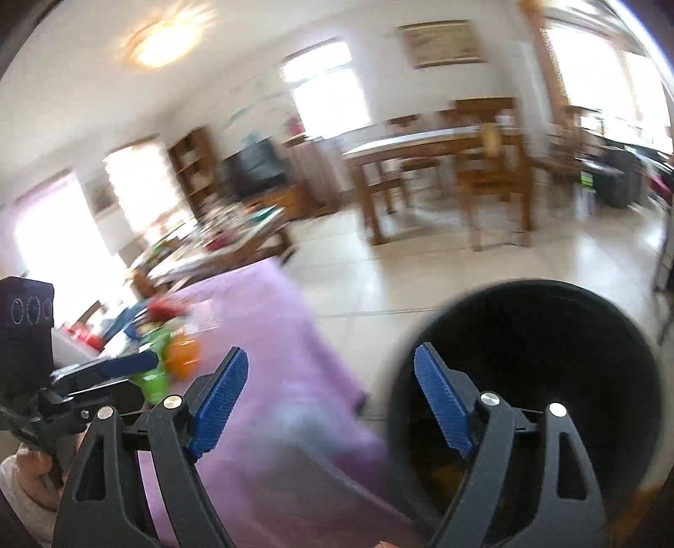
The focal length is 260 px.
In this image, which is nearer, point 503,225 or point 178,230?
point 503,225

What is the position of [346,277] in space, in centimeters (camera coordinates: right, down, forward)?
(10.9, -3.7, 181.6)

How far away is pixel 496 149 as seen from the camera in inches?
45.17

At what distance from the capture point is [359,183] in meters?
1.86

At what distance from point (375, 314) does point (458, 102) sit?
1.27m

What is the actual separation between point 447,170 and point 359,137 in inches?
47.28

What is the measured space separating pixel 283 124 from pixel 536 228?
3284mm

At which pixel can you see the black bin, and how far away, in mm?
[547, 337], 199 mm

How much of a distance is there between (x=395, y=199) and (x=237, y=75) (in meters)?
3.00

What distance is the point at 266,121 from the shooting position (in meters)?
3.12

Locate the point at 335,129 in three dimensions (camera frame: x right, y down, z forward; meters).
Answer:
(0.062, -2.040, 3.047)

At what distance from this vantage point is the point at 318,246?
2.45 meters

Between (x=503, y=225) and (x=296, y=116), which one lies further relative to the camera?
(x=296, y=116)

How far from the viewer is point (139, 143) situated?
9.441 feet

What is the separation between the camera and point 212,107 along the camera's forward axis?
3.11 metres

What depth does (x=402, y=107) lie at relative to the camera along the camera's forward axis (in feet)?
8.44

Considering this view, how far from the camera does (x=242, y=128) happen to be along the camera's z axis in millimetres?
3247

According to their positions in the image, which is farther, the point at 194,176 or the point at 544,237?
the point at 194,176
